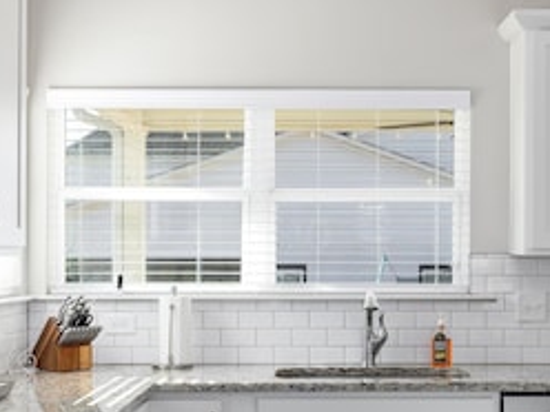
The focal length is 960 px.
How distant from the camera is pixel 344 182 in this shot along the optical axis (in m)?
4.11

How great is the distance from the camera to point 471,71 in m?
4.07

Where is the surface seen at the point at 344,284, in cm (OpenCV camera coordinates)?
(30, 34, 407)

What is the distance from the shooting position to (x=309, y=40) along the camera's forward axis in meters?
4.11

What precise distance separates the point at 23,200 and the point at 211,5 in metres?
1.30

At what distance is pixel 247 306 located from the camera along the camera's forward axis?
4.02 metres

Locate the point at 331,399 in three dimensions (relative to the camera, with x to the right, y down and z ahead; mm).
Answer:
(204, 701, 3413)

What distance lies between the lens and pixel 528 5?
13.4 feet

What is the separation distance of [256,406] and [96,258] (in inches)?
43.7

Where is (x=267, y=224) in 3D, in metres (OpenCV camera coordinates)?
(-0.03, 0.08, 4.11)

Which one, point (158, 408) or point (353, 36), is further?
point (353, 36)

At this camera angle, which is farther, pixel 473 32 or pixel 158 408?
pixel 473 32

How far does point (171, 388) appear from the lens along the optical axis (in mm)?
3396

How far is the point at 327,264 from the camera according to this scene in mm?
4088

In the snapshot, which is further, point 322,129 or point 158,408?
point 322,129

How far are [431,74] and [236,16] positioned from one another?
861 mm

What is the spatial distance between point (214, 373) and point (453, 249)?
1167 millimetres

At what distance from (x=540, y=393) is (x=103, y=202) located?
198 cm

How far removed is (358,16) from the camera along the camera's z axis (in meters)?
4.12

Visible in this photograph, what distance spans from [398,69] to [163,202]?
1150 millimetres

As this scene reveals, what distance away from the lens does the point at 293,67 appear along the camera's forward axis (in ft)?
13.5
